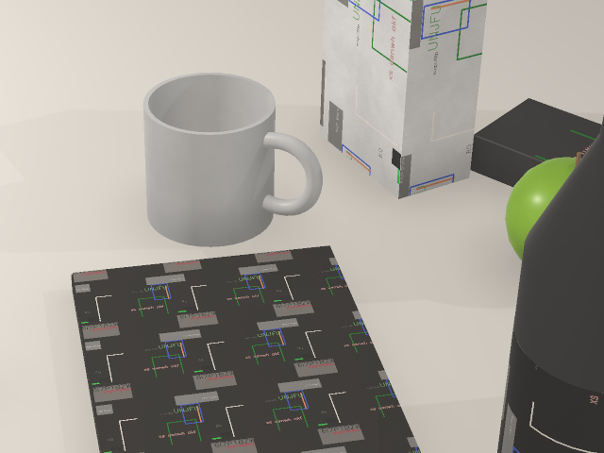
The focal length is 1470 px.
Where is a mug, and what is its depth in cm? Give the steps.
Pixel: (217, 167)
Edge pixels: (146, 162), (315, 155)
Size in pixels = sqrt((315 - 146)**2 + (162 - 155)**2) = 169 px
True size ~ 10.4 cm
Depth = focal length * true size / size in pixels = 1470 * 10.4 / 169 = 90.5 cm
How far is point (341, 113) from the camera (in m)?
0.981
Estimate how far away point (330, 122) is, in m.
0.997
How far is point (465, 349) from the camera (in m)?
0.815
